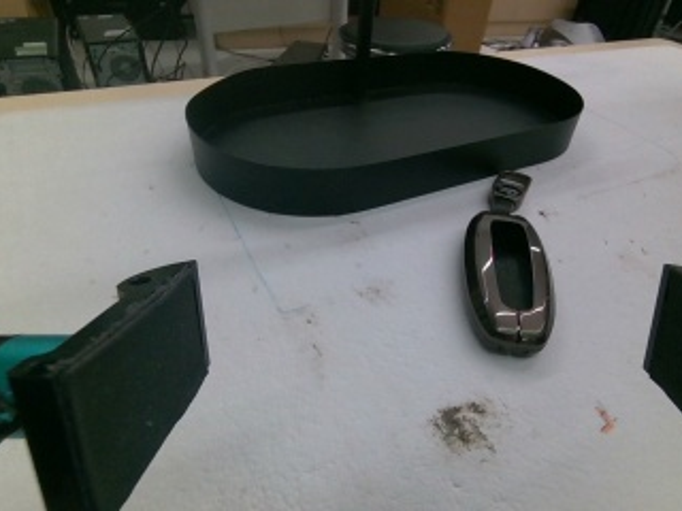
From where the picture was taken, the spot at pixel (322,130) is about 34 centimetres away.
From where the picture was taken, the spot at pixel (580,24) is about 182 centimetres away.
From where the picture was taken, the spot at pixel (107,384) is about 6 centimetres away.
From where the picture was taken, the spot at pixel (280,128) is about 34 centimetres away.
From where the picture was taken, the spot at pixel (60,316) is about 20 centimetres away.
From where the picture was taken, the spot at pixel (499,209) is about 27 centimetres away.
